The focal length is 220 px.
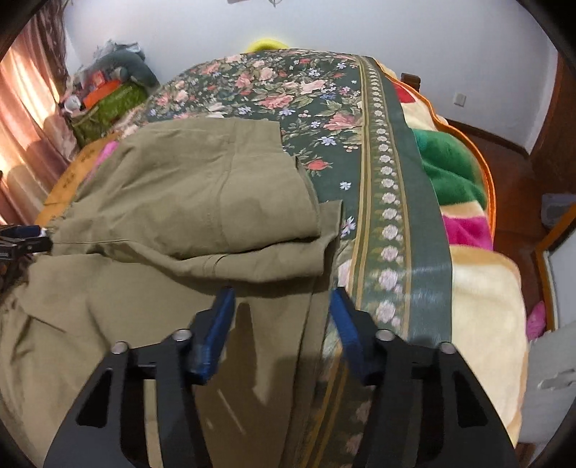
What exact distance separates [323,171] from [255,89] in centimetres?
32.1

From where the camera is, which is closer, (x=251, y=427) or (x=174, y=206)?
(x=251, y=427)

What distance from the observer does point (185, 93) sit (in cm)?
51.6

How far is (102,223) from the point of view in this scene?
0.566ft

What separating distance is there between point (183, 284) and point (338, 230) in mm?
121

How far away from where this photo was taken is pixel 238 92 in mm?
474

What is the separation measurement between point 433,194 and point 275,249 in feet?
0.466

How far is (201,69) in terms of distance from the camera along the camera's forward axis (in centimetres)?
53.5

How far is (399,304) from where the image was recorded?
11.5cm

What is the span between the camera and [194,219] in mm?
154

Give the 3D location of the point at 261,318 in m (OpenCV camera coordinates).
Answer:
(-0.013, 0.050, 0.132)

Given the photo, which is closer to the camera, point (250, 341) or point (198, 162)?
point (250, 341)

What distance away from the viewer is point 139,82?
109.2cm

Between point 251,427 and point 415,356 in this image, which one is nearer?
point 415,356

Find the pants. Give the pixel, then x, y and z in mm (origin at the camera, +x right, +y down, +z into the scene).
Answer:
(194,201), at (-67, -28, 159)

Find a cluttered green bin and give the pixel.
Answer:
(107, 100)

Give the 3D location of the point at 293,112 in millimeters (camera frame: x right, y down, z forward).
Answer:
(20, -213, 333)

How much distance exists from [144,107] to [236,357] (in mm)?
801

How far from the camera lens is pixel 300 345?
0.119m
